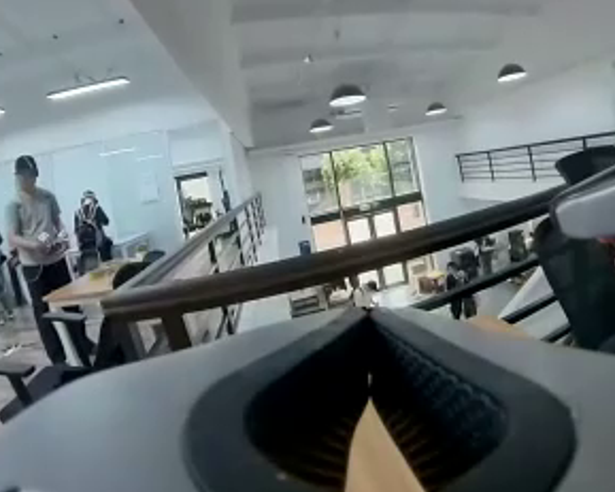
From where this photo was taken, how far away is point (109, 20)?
about 3.51 m
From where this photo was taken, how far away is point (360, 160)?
about 7.21 m
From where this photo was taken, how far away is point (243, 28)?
about 4.21 m
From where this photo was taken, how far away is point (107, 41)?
about 3.97 m
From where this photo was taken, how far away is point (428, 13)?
about 4.03 m
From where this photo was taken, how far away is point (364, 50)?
about 5.11 m
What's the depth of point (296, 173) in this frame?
about 7.42 m
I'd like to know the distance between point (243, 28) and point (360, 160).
about 4.00 m
